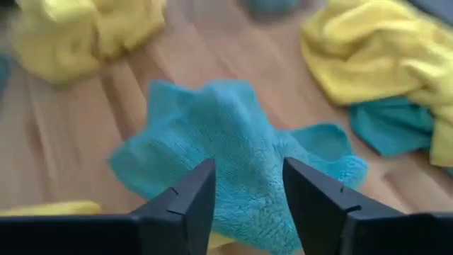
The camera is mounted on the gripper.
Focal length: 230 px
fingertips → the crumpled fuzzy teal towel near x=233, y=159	94 millimetres.
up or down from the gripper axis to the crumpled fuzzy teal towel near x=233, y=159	Down.
